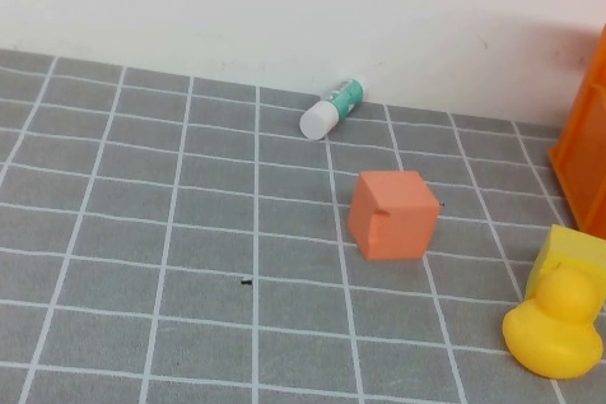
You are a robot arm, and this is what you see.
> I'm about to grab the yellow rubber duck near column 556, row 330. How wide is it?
roughly 49 mm
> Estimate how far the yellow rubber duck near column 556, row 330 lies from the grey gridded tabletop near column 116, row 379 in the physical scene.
roughly 214 mm
